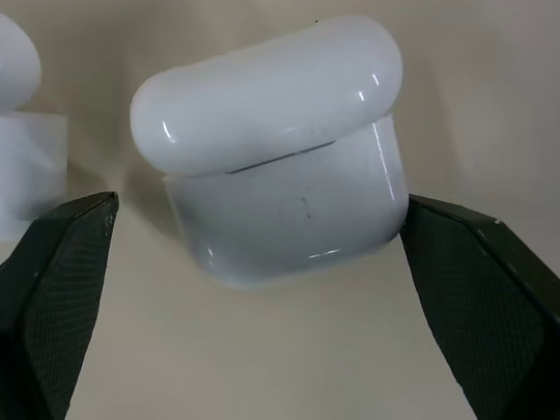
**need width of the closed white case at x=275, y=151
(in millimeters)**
51mm, roughly.

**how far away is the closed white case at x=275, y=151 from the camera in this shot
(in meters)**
0.081m from the camera.

